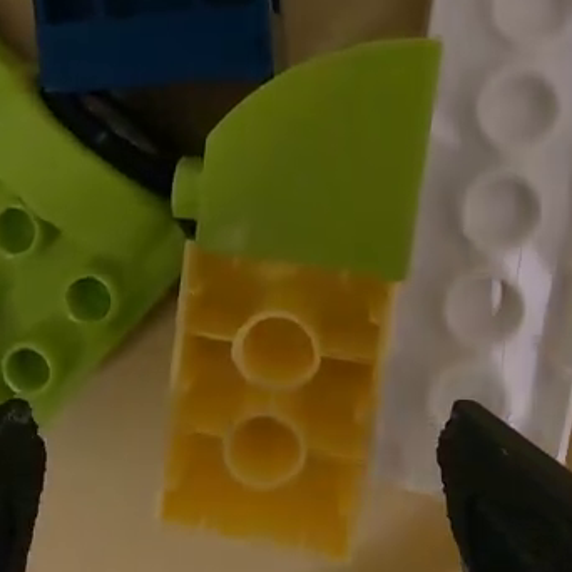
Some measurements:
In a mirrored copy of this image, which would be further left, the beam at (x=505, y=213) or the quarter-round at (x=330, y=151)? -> The beam
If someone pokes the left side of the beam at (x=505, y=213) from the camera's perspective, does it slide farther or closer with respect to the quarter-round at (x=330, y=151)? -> Farther
